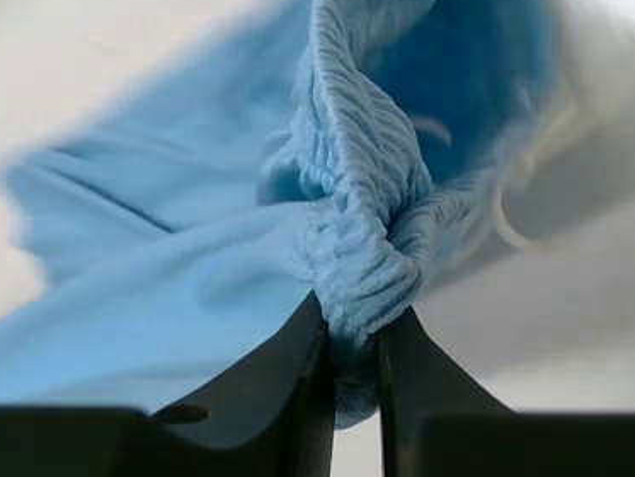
In three-dimensional space, how far apart are the spot at pixel (530, 48) and the spot at pixel (336, 336), in cm? Number only.
26.8

Looking at this photo, what's the depth of the spot at pixel (390, 414), in cm? Number only.
7.7

How far does the camera sit from the spot at pixel (598, 293), in cm? Number only.
34.4

Tell me by how much the spot at pixel (336, 336) is farther from the camera than the spot at pixel (438, 402). (in cm) Number only.
4.0

